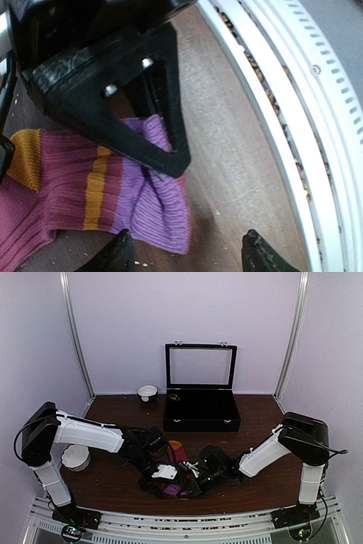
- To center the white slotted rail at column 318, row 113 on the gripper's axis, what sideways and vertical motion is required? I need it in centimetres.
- Jog 11.4 cm to the right and 5.2 cm up.
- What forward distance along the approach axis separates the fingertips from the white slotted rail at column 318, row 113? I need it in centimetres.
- 7.6 cm more.
